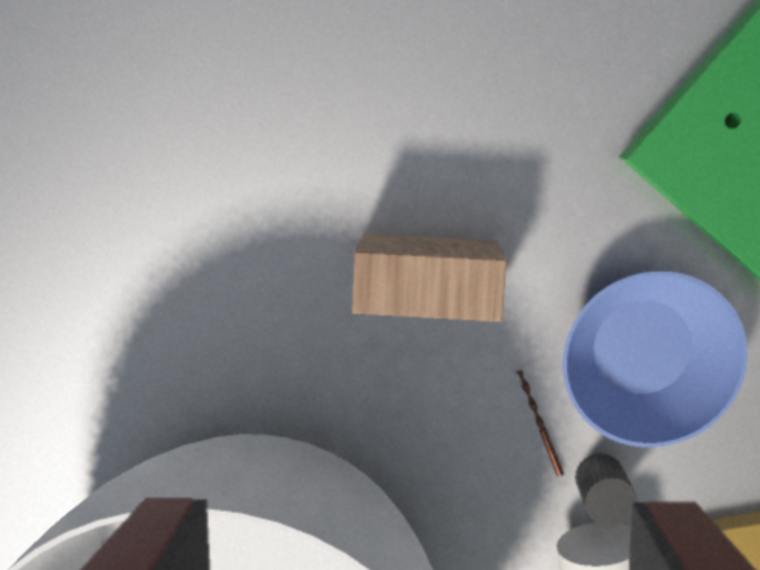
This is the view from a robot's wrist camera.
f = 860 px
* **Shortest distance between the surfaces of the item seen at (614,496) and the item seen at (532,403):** 6 millimeters
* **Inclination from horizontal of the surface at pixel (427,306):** 0°
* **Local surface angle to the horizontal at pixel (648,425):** 54°
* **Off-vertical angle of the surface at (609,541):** 0°
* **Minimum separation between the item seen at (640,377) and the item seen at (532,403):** 27 millimeters
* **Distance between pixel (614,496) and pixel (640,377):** 63 millimeters
